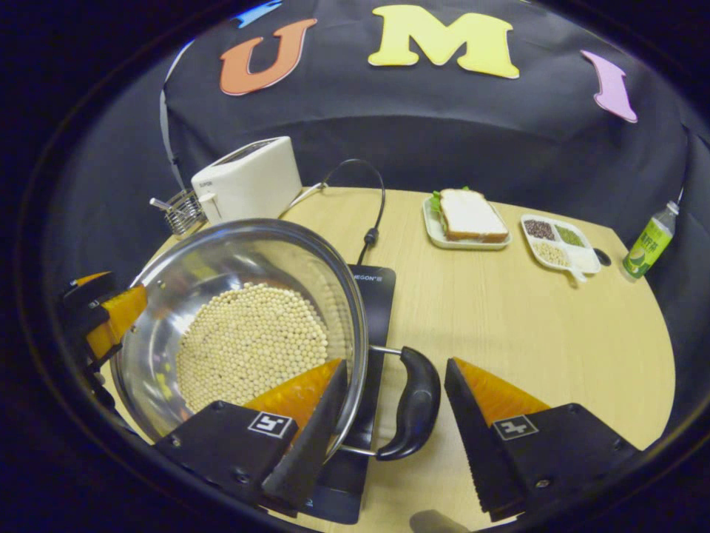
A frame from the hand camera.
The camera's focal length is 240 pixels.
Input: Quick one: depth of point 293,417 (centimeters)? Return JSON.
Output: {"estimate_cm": 8.2}
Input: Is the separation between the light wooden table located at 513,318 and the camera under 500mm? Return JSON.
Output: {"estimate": true}
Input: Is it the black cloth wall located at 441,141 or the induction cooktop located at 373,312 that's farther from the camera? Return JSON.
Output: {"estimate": "black cloth wall"}
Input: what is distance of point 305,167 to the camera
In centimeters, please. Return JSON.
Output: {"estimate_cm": 63.1}
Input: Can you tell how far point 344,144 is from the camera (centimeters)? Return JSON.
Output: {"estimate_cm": 55.9}
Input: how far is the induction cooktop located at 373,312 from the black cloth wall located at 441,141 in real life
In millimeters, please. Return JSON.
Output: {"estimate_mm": 514}
